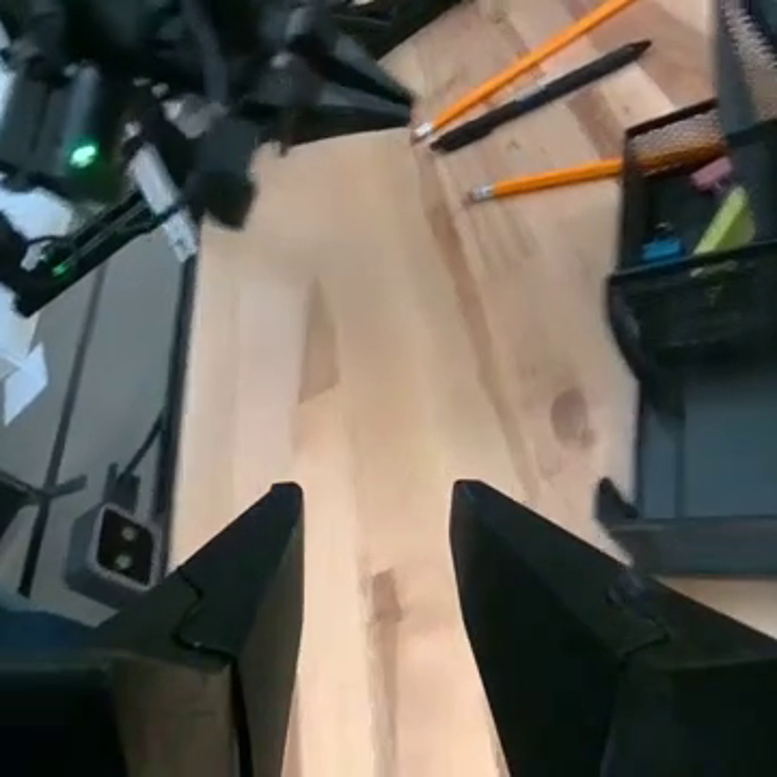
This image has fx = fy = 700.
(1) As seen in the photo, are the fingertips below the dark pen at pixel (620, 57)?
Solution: yes
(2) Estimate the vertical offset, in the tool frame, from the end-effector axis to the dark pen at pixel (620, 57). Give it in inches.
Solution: 3.8 up
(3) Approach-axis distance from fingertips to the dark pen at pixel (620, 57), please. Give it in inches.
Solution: 14.3
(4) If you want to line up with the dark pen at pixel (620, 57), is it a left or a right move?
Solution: right
